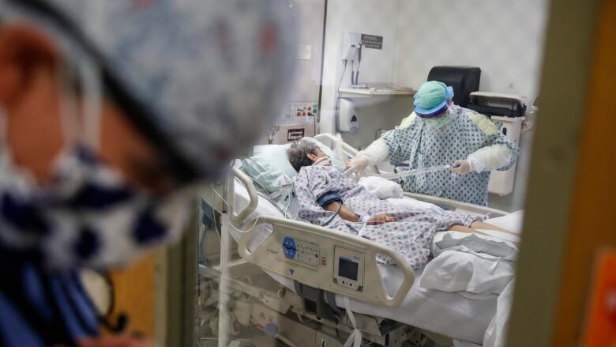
line length the clear plastic tube at (x=411, y=172) to the white pillow at (x=381, y=187) (feet): 0.6
the white pillow at (x=381, y=187) depth value (feet): 15.5
distance camera to the clear plastic tube at (x=411, y=172) (feet): 15.5
estimated depth of the pillow at (x=264, y=175) (feet): 15.0
the teal surgical cap at (x=432, y=99) compared to point (x=565, y=231), nearer: point (x=565, y=231)
camera-to-point (x=292, y=251) distance (feet): 13.1
nearer of point (x=420, y=157) and point (x=88, y=226): point (x=88, y=226)
